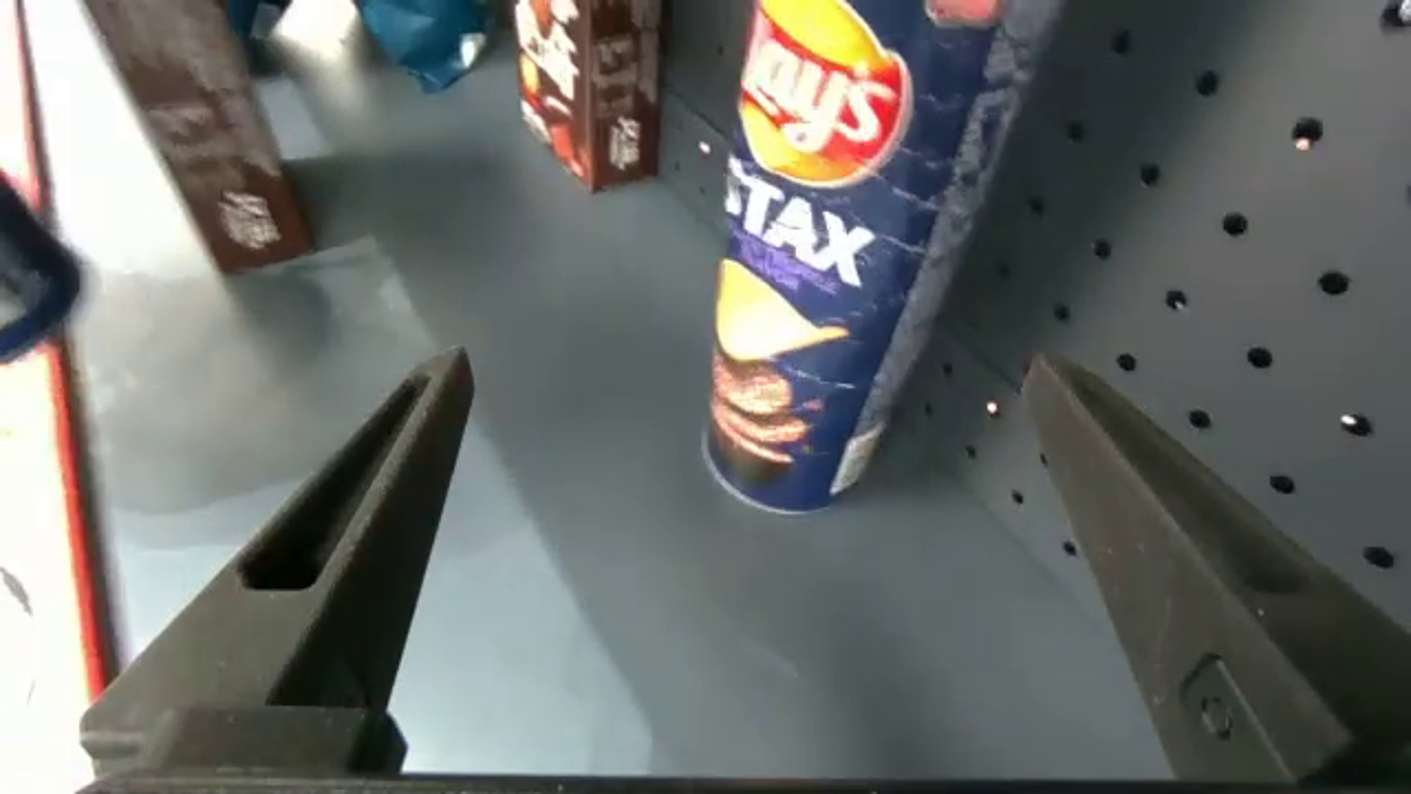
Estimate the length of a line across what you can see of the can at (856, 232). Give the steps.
Physical size: about 6.6 cm
Opposite edges: (728, 182), (951, 270)
Apparent size = sqrt((951 - 728)^2 + (270 - 182)^2) = 240 px
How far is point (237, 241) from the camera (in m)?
0.33
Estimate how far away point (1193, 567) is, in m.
0.08
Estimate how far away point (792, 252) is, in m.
0.20
